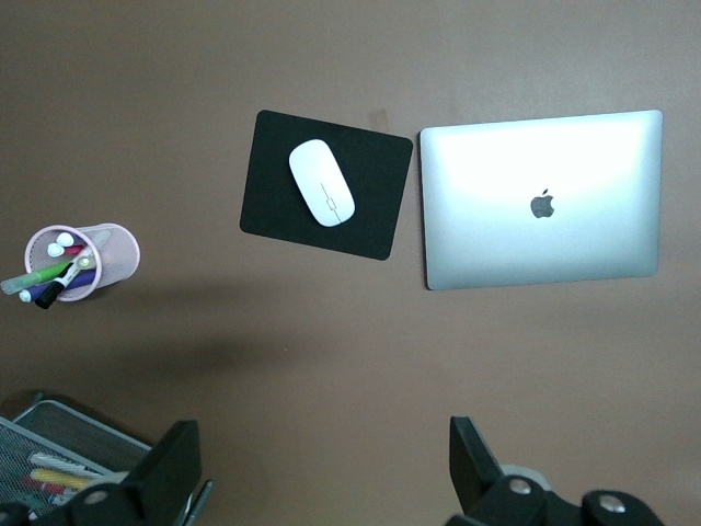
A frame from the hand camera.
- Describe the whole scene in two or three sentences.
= A brownish-grey tabletop is seen from above, with a silver laptop on the right and a white mouse on a black pad beside it. A pink cup holding markers is on the left, and a dark mesh organizer with pens is in the bottom left corner. Black gripper parts show along the bottom edge.
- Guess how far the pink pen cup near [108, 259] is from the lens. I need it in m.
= 0.518
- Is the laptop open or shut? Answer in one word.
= Shut
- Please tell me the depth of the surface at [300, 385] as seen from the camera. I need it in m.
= 0.602
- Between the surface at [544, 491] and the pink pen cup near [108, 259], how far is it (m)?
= 0.545
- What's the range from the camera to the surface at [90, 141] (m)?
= 0.558
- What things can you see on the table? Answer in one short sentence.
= There is a laptop, a mouse on a black mouse pad, a pink cup of pens and markers, and a dark mesh holder with more pens in it.
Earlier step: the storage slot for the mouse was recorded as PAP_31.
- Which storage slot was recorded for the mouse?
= The storage slot recorded for the mouse was PAP_31.
